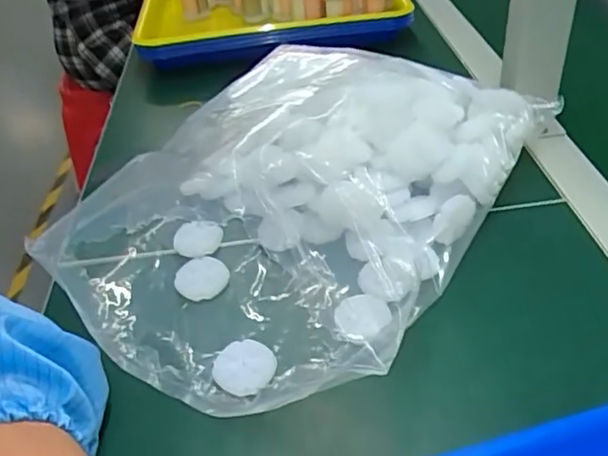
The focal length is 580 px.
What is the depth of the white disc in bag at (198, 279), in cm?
42.2
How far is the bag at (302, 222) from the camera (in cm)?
43.9
